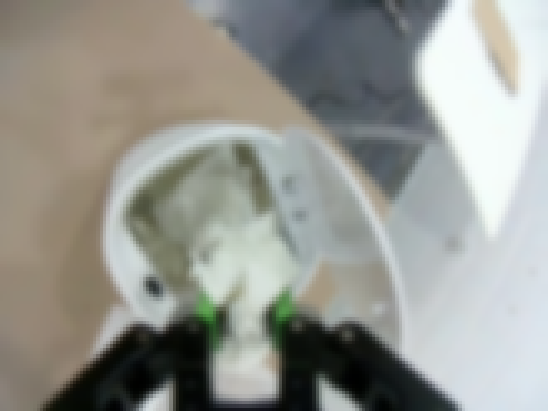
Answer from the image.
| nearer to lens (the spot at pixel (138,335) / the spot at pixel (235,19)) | the spot at pixel (138,335) |
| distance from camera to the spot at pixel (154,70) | 24.5 cm |
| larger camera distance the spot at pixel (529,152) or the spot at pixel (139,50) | the spot at pixel (529,152) |
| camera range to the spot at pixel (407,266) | 139.4 cm |
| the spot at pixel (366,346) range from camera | 9.1 cm |
